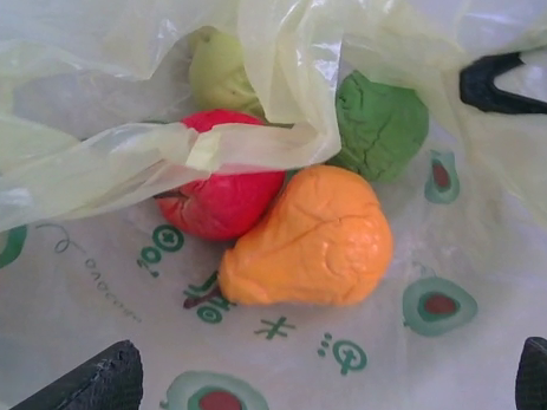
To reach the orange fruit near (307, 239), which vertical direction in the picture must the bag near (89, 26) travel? down
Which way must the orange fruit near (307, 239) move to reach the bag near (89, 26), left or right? left
